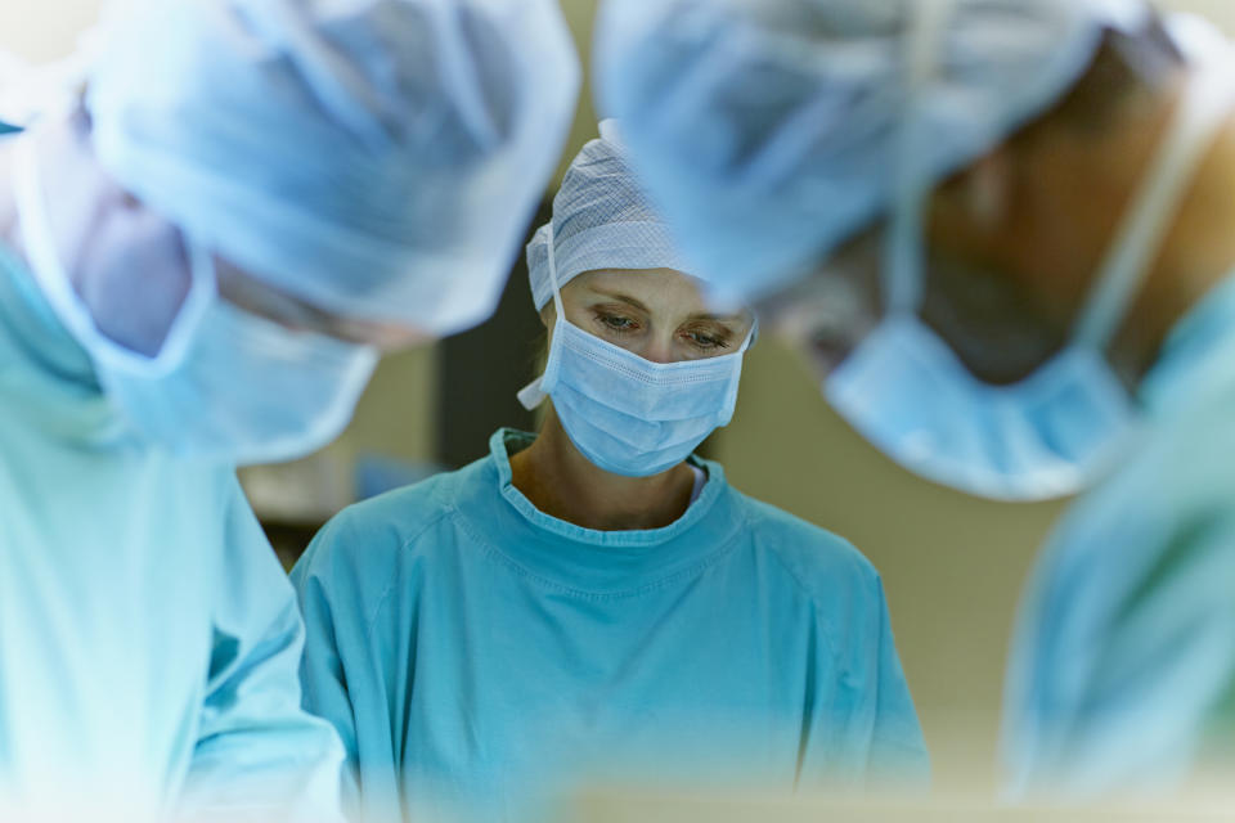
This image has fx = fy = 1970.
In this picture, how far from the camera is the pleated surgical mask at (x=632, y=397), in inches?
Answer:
55.1
